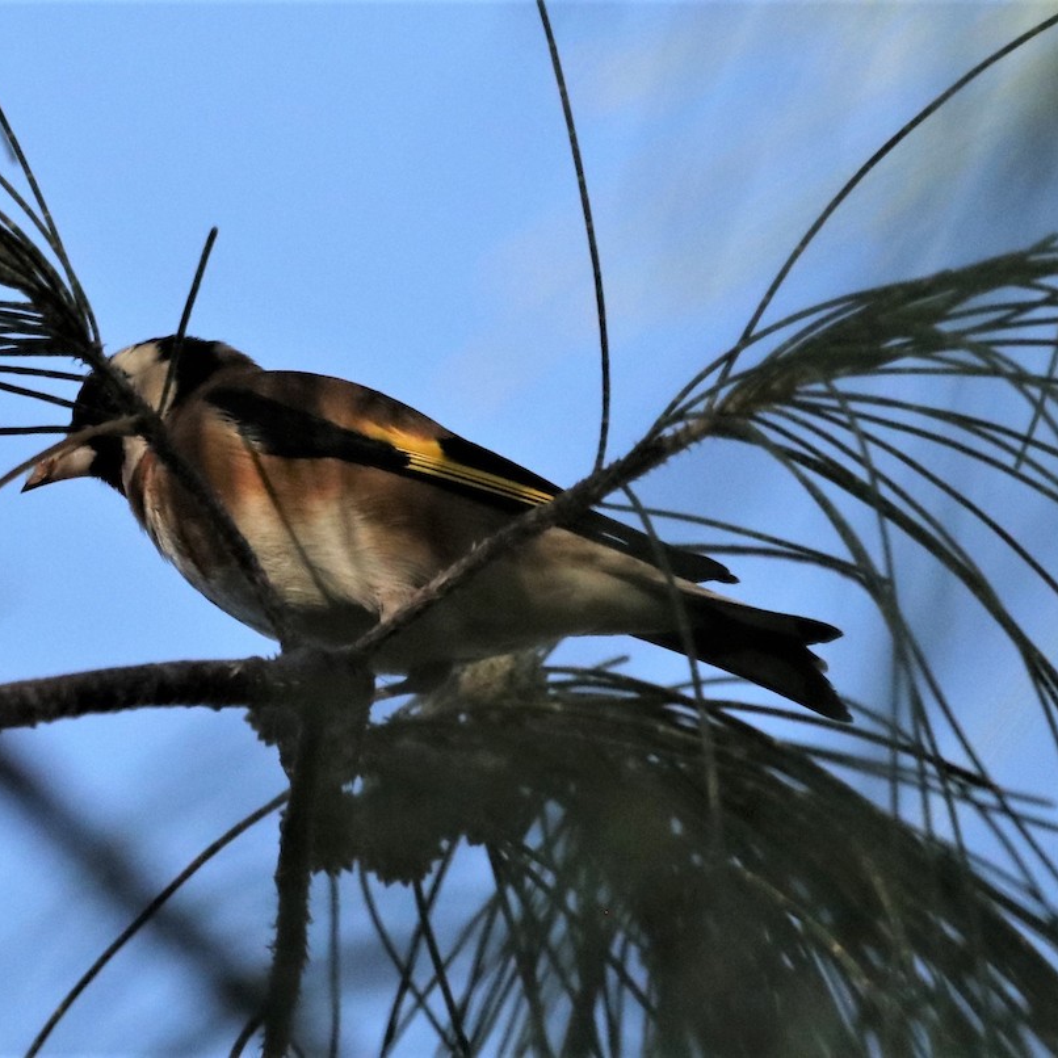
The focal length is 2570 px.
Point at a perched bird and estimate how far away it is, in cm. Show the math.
Location: (397, 527)
Edge pixels: (76, 412), (844, 709)
Size in pixels = sqrt((844 - 76)**2 + (709 - 412)**2) = 823 px
Actual size ~ 11.6 cm
Depth = focal length * actual size / size in pixels = 2570 * 11.6 / 823 = 36.2 cm
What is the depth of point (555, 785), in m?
0.248
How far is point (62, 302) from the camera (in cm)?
25.4
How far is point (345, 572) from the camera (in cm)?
35.7
